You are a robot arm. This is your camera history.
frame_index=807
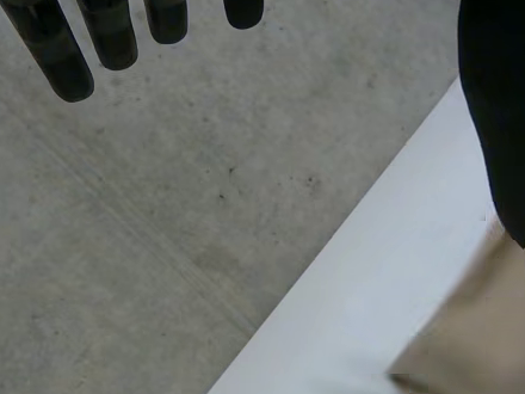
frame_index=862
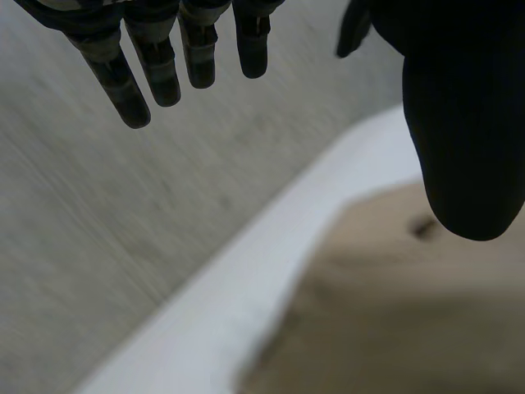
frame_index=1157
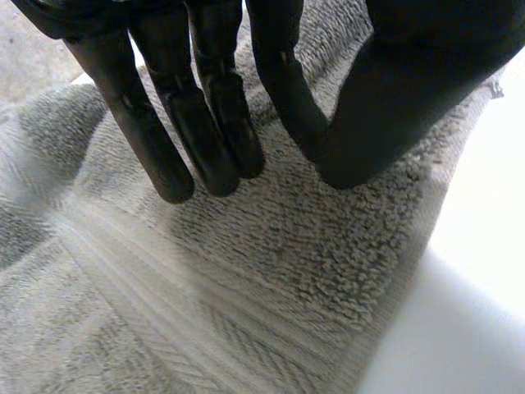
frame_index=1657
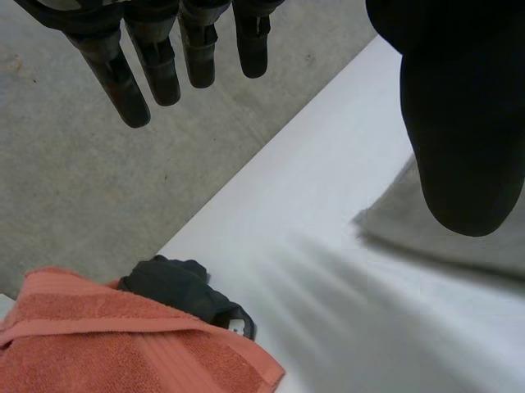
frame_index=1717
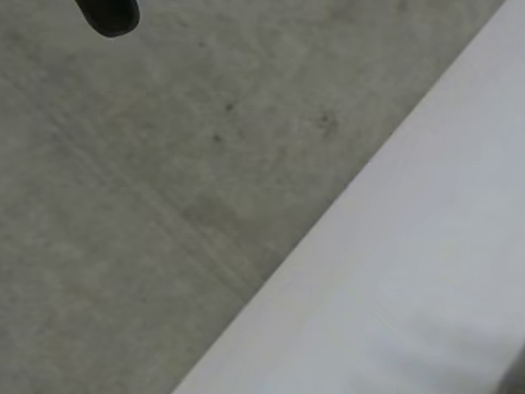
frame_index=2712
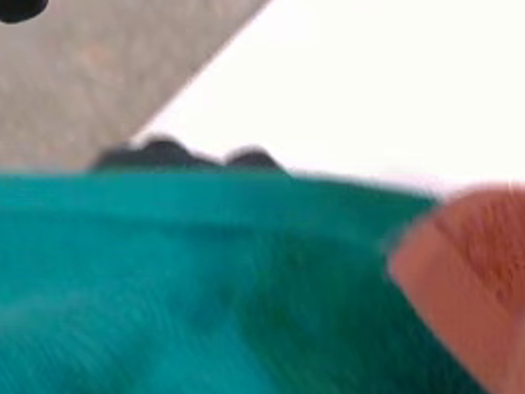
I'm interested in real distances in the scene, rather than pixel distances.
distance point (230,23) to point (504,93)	33.7cm
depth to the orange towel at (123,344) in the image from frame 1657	27.2cm
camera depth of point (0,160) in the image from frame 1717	61.7cm
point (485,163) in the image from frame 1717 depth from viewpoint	47.2cm
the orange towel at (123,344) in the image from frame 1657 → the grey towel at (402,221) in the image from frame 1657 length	26.3cm
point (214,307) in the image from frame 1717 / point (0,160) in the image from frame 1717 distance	26.1cm
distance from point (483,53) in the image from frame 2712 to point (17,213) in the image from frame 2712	20.8cm
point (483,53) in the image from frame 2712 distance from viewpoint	34.5cm
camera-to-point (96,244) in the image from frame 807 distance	55.8cm
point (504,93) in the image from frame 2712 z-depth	31.7cm
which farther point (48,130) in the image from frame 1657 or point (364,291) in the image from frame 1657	point (48,130) in the image from frame 1657
